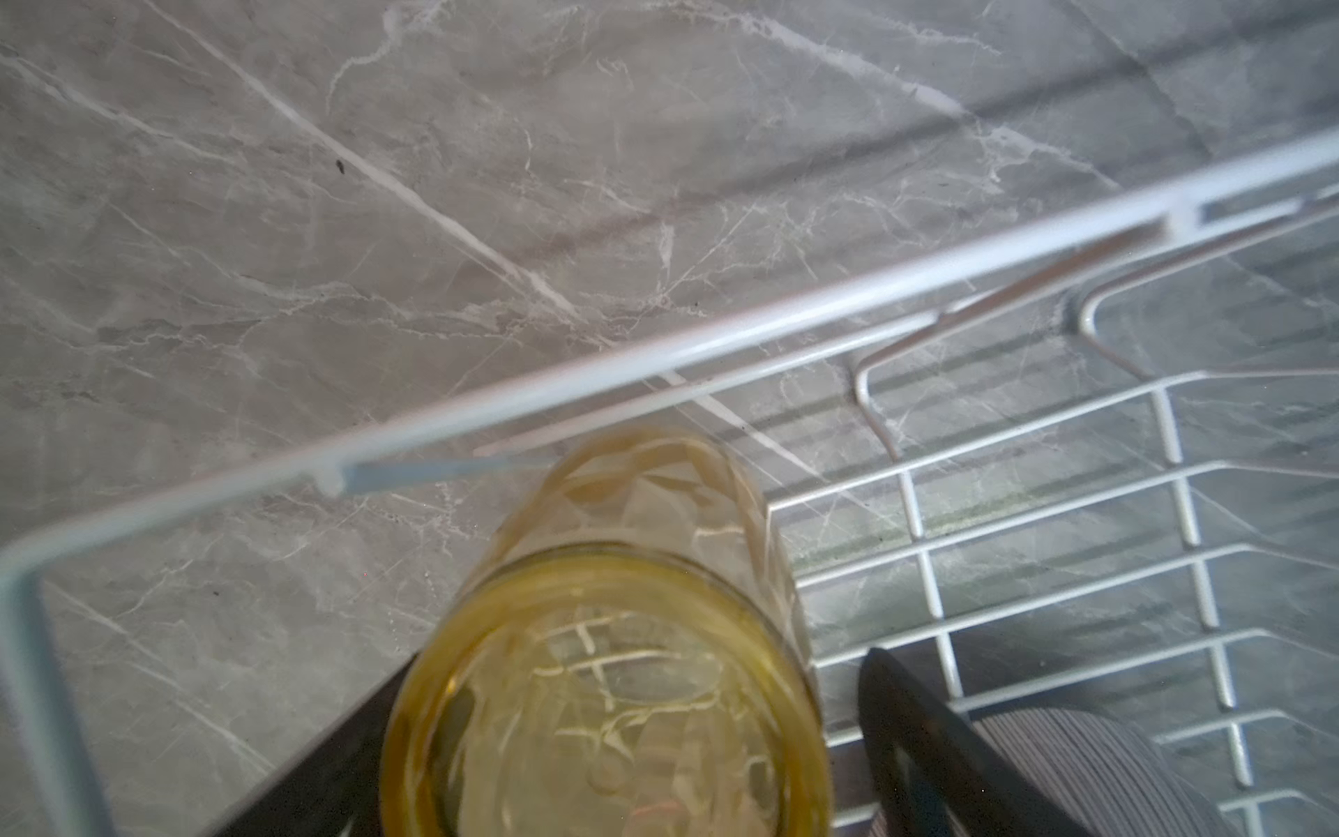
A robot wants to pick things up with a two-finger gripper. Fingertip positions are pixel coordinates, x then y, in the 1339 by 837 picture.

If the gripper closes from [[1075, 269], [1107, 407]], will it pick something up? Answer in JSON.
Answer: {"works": true}

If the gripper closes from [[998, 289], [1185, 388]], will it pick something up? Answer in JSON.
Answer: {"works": false, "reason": "blocked"}

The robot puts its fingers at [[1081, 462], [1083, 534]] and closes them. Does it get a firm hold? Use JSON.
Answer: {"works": true}

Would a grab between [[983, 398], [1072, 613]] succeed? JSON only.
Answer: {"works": false, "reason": "slips"}

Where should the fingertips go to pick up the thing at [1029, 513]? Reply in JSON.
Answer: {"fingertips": [[915, 520], [1143, 493]]}

